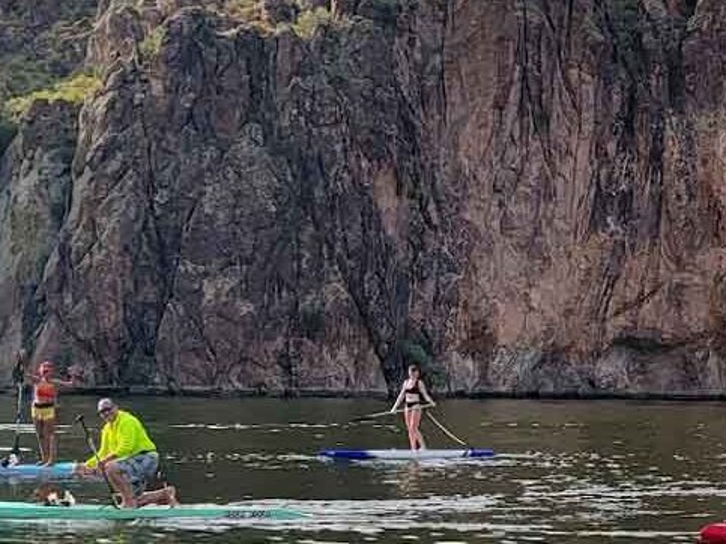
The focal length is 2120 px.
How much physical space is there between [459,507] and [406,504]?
4.13 ft

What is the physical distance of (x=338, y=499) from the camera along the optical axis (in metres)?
46.1

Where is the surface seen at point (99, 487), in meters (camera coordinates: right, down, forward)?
(-6.04, 4.97, 49.37)

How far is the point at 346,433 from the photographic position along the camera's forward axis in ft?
256

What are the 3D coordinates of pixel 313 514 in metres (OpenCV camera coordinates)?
(-0.98, 4.82, 42.30)

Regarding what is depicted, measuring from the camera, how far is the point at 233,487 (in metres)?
49.5

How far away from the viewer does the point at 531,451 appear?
66302mm

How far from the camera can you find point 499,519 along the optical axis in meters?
42.1

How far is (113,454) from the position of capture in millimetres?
40898

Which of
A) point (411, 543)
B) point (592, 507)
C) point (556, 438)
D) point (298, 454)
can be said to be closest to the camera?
point (411, 543)

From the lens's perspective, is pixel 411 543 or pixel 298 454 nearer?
pixel 411 543

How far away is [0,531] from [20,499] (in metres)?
6.34

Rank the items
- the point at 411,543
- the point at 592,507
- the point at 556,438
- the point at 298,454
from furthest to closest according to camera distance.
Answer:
the point at 556,438 → the point at 298,454 → the point at 592,507 → the point at 411,543

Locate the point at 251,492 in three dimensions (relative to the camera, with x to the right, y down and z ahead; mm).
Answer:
(-2508, 4977, 48244)

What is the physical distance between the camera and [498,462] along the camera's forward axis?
60.3m

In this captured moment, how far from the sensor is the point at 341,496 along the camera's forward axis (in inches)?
1851

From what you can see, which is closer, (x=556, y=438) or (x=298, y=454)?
(x=298, y=454)

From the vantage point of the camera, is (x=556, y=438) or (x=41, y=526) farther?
(x=556, y=438)

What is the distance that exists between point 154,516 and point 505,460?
2169 cm

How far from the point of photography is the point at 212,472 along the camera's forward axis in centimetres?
5452

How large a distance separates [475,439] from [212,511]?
114 ft

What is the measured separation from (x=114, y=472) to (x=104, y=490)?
7.74m

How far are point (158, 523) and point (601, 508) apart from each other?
32.3ft
